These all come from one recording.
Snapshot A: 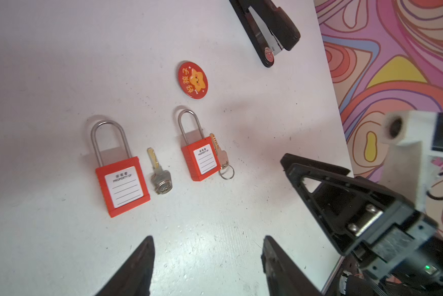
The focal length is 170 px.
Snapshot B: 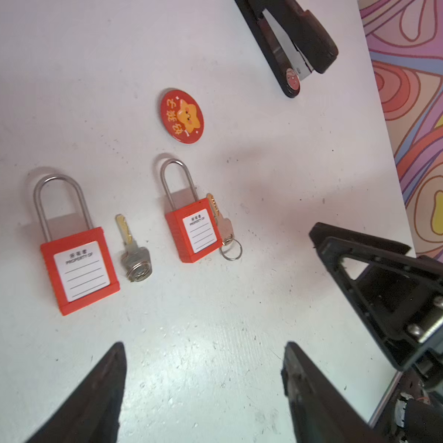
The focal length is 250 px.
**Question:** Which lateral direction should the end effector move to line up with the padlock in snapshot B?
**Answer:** Left.

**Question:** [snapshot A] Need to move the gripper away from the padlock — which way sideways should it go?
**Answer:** Right.

